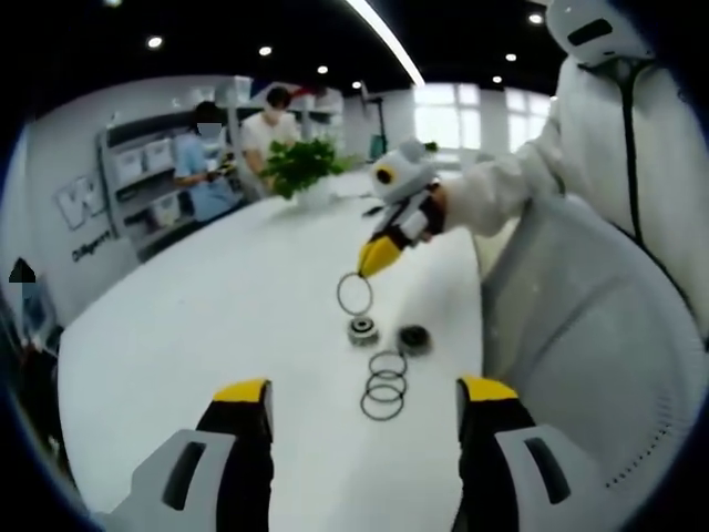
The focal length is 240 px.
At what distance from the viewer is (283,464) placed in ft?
0.51

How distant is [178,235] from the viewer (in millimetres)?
1978

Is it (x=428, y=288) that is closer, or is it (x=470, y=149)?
(x=428, y=288)

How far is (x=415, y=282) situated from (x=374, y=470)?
1.006ft

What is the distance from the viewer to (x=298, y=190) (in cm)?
84.3

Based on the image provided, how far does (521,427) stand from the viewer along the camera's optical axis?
0.189 feet

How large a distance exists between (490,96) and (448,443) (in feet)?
17.86

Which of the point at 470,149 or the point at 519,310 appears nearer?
the point at 519,310

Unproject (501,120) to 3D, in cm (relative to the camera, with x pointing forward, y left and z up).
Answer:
(337.0, -282.8, 305.4)

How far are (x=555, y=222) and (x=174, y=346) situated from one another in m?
0.61

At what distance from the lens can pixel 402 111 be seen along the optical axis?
4.10 metres

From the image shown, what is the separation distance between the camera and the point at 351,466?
15.7 centimetres

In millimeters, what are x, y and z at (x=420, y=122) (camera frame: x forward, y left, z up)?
(4075, -1247, 3114)

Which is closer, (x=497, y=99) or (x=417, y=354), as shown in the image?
(x=417, y=354)

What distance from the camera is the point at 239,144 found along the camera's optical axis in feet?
6.46

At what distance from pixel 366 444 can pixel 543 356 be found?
19.4cm

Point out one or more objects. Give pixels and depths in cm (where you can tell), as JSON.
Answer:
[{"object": "loose rings", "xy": [384, 394]}, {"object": "held ring", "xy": [355, 294]}, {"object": "green plant", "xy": [305, 167], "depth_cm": 79.2}]

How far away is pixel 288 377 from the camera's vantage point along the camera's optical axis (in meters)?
0.25
